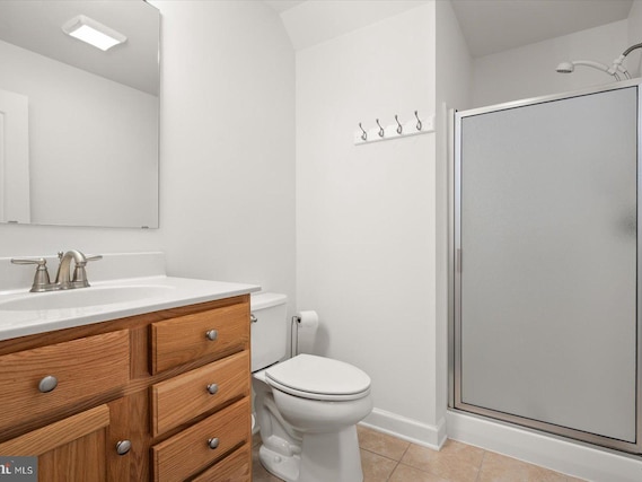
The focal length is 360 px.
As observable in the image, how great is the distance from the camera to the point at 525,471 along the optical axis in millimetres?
1645

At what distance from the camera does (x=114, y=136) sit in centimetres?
136

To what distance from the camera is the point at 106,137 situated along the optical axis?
134cm

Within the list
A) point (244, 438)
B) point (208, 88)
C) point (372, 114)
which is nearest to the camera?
point (244, 438)

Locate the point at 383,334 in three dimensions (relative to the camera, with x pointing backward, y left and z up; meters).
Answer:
(-1.99, -0.35, -0.52)

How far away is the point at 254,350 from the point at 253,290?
0.54 m

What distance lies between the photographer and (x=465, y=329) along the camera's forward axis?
1934mm

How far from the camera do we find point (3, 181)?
110 cm

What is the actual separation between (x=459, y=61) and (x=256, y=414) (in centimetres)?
239

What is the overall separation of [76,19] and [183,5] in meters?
0.49

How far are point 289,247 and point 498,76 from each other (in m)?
1.99

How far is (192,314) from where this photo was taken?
100 cm

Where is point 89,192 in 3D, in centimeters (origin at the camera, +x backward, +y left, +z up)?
(-129, 84, 18)

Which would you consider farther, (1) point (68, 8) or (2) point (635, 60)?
(2) point (635, 60)

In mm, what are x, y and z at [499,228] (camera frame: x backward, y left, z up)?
(-1843, -920, 64)

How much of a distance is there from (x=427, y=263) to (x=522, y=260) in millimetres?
465

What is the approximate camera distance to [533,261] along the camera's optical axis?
176cm

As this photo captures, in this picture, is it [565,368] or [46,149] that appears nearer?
[46,149]

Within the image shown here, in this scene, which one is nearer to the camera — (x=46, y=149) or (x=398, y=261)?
(x=46, y=149)

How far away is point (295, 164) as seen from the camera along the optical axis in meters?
2.30

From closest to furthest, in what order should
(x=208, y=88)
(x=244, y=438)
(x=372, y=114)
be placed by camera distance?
(x=244, y=438) → (x=208, y=88) → (x=372, y=114)

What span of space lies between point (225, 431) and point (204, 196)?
1018mm

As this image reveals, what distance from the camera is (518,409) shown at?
1790 mm
